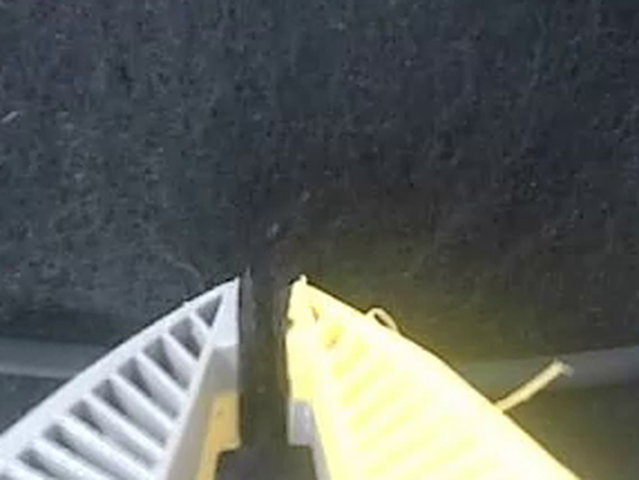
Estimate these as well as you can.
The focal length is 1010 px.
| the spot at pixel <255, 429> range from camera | 5.2 in |
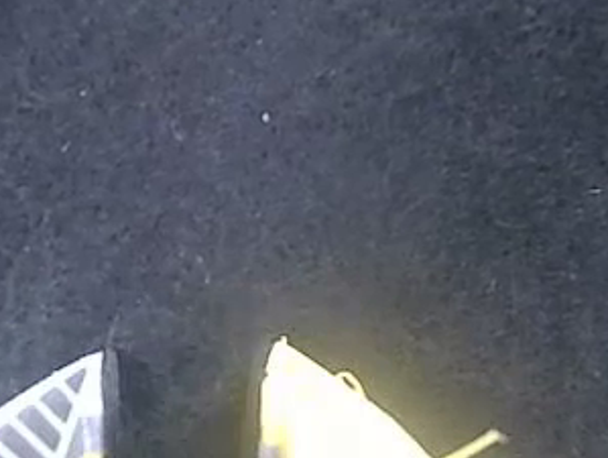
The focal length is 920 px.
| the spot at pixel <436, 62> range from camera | 5.0 in |
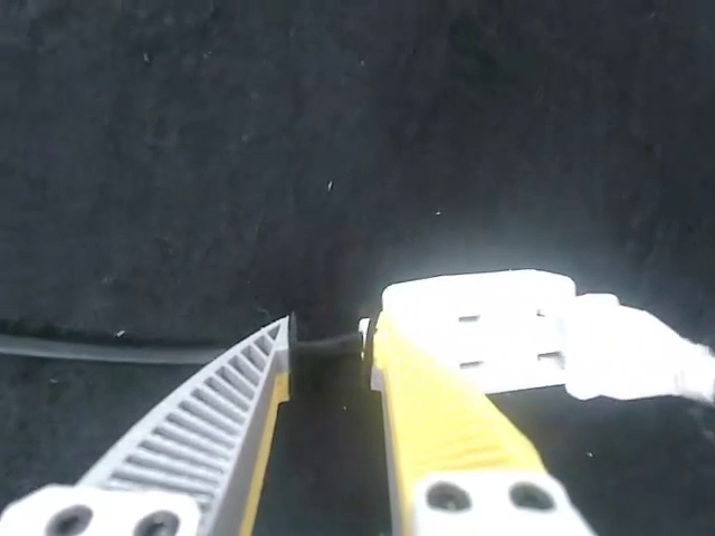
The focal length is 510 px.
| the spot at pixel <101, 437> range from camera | 4.9 in |
